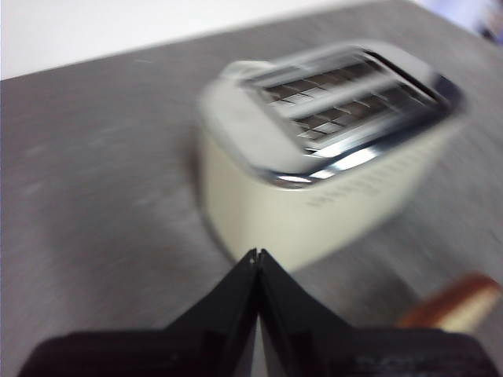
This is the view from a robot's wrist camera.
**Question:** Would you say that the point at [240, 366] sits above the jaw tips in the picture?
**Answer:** No

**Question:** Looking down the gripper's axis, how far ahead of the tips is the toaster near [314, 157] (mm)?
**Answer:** 165

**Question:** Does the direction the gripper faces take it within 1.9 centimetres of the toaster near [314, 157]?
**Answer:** No

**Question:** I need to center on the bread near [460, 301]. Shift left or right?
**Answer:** right

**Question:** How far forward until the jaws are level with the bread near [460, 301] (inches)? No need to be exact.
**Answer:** 5

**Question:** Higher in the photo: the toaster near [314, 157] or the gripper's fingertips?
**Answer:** The toaster near [314, 157]

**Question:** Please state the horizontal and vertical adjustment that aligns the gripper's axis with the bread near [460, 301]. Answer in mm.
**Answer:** right: 156; down: 109

